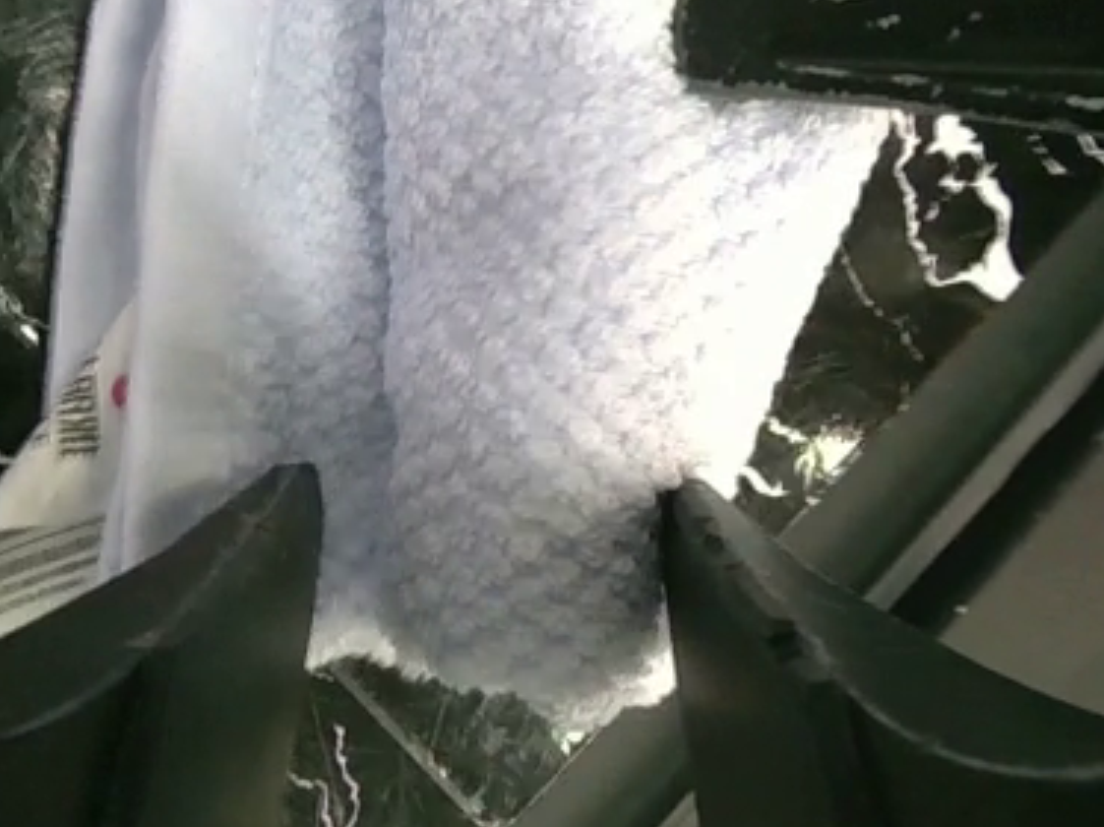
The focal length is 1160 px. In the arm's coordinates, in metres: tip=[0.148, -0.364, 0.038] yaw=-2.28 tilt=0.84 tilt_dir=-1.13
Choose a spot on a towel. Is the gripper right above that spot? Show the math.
Towel: pixel (411, 228)
Spot straight below the gripper: (488, 508)
Error right in the image ≈ -0.010 m
Error up in the image ≈ 0.036 m
Image right, in the arm's axes = (cos(yaw), sin(yaw)) = (cos(-2.28), sin(-2.28)) = (-0.651, -0.759)
Image up, in the arm's axes = (-sin(yaw), cos(yaw)) = (0.759, -0.651)
Move = error right * image right + error up * image up = -0.010 * (-0.651, -0.759) + 0.036 * (0.759, -0.651) = (0.034, -0.016) m
New position = tip + move = (0.148, -0.364) + (0.034, -0.016) = (0.182, -0.380) m
Length of the move = sqrt(0.034^2 + (-0.016)^2) = 0.038 m
Lined up (within 0.02 m)? 0.038 >= 0.02, so no
